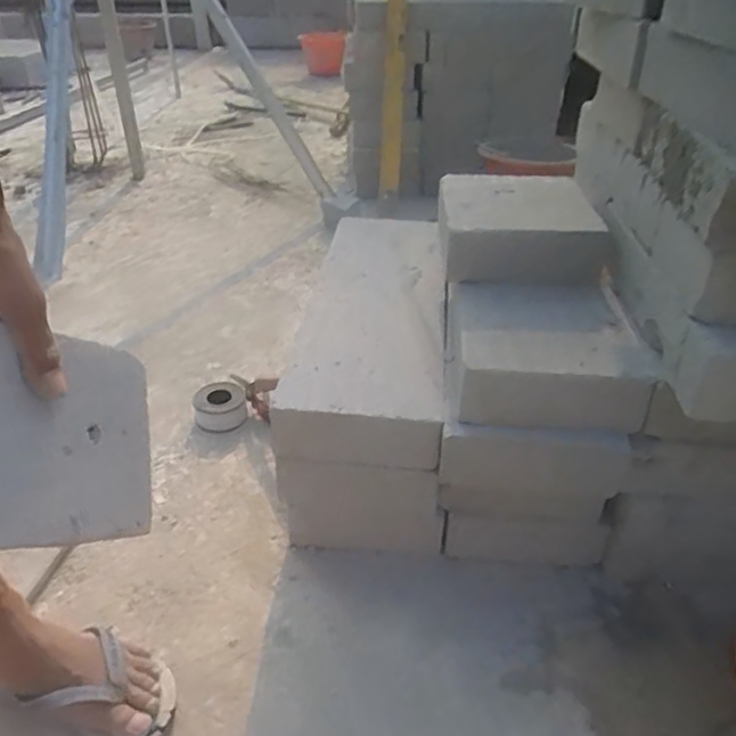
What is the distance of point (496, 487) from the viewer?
75.2 cm

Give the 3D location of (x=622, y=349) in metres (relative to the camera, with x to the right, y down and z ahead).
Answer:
(0.274, -0.020, 0.699)

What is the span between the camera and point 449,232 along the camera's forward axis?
2.700 ft

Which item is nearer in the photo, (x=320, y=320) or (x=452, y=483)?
(x=452, y=483)

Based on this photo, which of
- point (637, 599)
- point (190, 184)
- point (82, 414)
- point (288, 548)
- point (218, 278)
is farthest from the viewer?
point (190, 184)

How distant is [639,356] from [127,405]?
51.0 centimetres

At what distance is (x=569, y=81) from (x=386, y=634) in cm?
201.5

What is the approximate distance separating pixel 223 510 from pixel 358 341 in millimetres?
306

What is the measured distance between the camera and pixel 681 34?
637mm

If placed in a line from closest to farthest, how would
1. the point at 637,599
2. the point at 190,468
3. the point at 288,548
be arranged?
the point at 637,599, the point at 288,548, the point at 190,468

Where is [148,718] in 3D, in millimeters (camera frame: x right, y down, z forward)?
(-219, 349, 648)

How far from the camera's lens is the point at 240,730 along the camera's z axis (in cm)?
66.7

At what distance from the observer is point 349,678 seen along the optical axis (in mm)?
700

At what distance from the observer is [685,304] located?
2.027 ft

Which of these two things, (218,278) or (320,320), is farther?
(218,278)

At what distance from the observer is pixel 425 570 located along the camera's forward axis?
0.827 meters

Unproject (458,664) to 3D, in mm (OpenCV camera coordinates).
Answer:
(101, 330, 723)

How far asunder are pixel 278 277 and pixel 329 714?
1079mm

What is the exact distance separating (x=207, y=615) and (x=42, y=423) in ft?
1.458

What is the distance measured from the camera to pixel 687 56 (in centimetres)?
62.2

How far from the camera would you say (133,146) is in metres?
2.111

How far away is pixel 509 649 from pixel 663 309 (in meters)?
0.414

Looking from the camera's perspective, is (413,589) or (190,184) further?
(190,184)
